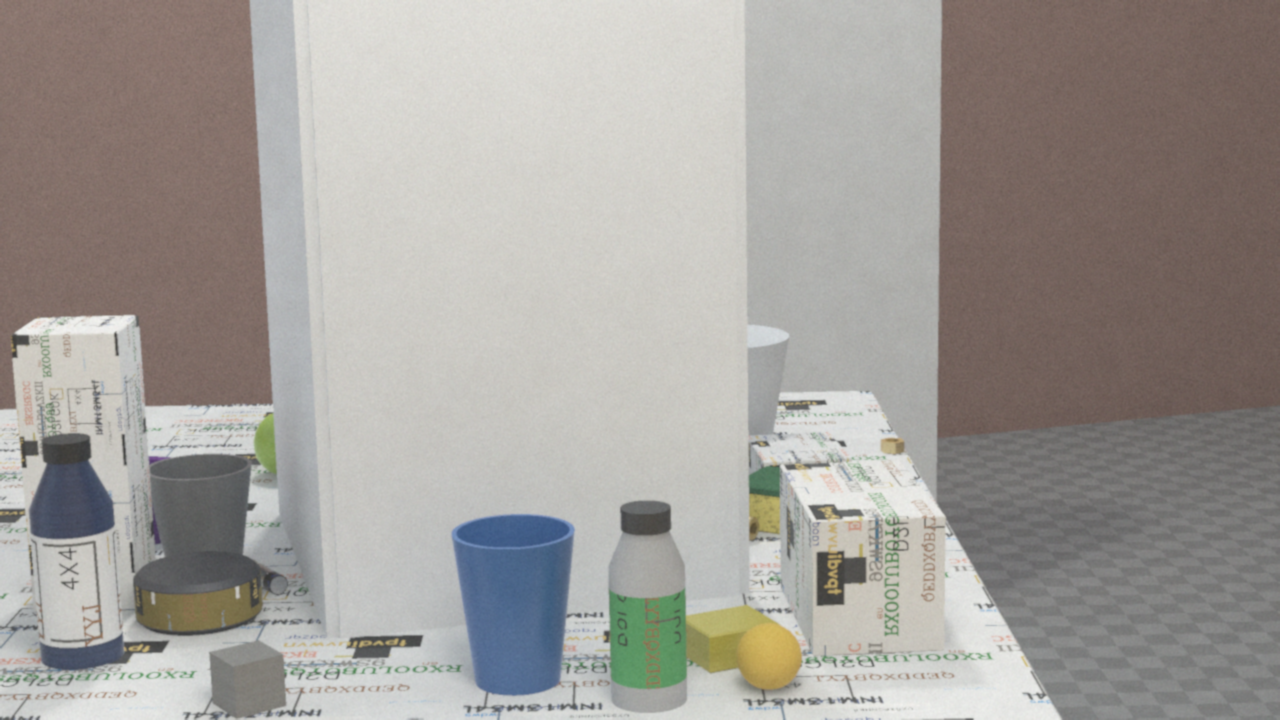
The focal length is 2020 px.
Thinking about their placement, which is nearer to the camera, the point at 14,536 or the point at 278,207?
the point at 278,207

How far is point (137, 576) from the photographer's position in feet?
4.46

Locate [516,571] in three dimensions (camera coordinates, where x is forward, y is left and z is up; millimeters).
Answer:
(1196, 73, -125)

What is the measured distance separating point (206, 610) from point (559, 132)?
392 mm

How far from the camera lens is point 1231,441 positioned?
187.70 inches

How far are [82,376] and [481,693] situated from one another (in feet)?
1.20

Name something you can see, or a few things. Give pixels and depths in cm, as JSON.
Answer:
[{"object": "bottle", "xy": [647, 612], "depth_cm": 117.7}, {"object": "cup", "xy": [515, 599], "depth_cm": 120.2}]

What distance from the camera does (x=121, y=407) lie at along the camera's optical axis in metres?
1.36

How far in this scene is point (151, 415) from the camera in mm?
1981

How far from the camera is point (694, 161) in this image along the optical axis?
1.33 meters

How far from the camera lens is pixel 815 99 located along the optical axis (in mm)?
3341

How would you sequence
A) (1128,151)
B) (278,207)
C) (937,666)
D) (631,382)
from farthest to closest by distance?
(1128,151), (278,207), (631,382), (937,666)

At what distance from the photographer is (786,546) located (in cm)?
137.9

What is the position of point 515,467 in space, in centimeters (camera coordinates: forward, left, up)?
(133.9, 8.3, -7.1)

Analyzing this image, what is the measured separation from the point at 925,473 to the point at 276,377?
207.4 centimetres

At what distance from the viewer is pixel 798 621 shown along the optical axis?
1335 millimetres

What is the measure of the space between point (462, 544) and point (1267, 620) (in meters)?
2.64

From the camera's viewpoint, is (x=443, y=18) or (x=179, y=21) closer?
(x=443, y=18)
